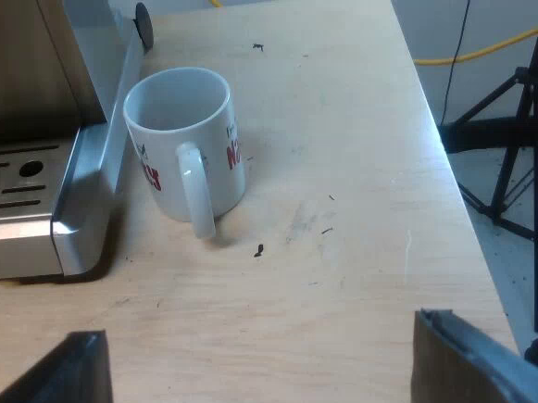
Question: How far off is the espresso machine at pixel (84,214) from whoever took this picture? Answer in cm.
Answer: Maybe 41.4 cm.

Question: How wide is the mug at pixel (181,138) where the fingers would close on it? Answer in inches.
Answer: That'd be about 3.0 in.

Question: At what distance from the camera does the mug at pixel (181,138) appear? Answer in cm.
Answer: Estimated at 40.0 cm.

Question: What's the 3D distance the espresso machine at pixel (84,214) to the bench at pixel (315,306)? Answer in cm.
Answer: Straight line: 18.0 cm.

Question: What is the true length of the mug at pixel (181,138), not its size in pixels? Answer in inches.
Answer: Best guess, 5.4 in.

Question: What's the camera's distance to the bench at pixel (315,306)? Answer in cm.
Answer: The depth is 39.9 cm.

